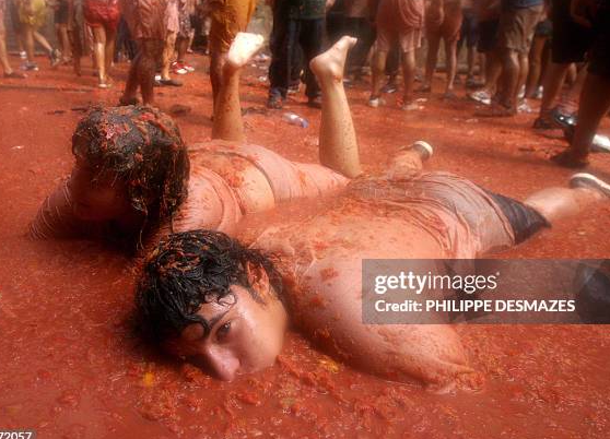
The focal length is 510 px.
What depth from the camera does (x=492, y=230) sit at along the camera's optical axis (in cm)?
224

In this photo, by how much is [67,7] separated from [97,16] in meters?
2.86

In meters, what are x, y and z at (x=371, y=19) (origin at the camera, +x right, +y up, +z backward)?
(0.81, 2.47, -6.24)

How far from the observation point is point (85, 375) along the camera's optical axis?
160 centimetres

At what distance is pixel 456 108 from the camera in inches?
241

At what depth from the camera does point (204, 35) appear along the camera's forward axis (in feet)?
36.5

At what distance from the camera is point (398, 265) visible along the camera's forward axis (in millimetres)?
1686

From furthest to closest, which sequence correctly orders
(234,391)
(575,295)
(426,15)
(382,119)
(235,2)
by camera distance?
(426,15) → (382,119) → (235,2) → (575,295) → (234,391)

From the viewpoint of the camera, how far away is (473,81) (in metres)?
8.11

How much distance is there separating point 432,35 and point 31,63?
237 inches

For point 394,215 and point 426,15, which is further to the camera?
point 426,15

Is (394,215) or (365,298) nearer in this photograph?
(365,298)

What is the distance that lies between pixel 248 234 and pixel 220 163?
0.48 m

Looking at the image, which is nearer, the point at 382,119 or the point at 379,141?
the point at 379,141

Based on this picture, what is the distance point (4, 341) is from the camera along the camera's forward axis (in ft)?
5.68

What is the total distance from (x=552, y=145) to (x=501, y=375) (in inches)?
135

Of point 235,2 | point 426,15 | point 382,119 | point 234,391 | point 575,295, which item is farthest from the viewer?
point 426,15

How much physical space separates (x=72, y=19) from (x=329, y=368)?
25.3 ft

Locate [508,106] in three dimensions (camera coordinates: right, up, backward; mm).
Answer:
(2202, 1223, -5511)

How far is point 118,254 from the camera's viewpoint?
7.41 ft

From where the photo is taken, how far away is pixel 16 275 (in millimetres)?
2106

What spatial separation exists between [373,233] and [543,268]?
0.87 metres

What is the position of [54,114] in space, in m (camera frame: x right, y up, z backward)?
(-2.43, 1.02, -4.91)
